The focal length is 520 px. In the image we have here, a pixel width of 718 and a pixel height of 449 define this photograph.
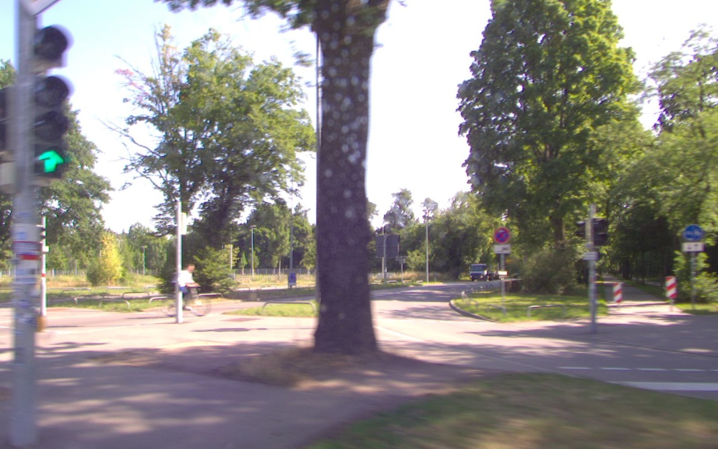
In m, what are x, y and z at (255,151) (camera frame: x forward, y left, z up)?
(26.17, 5.29, 3.57)

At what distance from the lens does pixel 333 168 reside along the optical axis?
25.8ft

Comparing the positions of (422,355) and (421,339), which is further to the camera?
(421,339)

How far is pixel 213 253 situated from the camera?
26669mm

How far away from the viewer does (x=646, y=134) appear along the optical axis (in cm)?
2609

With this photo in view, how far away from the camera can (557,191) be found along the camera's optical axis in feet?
103

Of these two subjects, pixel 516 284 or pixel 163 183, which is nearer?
pixel 163 183

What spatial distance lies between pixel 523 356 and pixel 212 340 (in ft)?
20.0

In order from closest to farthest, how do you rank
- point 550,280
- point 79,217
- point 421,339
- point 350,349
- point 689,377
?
point 350,349 < point 689,377 < point 421,339 < point 550,280 < point 79,217

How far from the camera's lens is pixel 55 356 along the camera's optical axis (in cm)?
812

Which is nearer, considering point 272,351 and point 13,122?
point 13,122

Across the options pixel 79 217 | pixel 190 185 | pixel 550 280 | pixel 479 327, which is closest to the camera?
pixel 479 327

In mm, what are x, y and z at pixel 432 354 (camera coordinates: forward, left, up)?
(9520, -1322, -2276)

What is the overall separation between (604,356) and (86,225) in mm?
44629

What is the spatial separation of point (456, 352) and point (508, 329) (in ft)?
21.8

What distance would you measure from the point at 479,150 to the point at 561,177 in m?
6.35

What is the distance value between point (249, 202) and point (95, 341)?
17271 mm

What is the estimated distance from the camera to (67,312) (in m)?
18.9

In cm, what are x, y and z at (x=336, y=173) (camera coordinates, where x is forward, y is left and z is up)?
(787, 35, 74)

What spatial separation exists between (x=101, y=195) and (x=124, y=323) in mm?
37032

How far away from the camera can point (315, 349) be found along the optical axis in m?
7.68

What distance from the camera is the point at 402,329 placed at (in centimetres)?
1431

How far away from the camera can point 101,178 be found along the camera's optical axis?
4619 centimetres
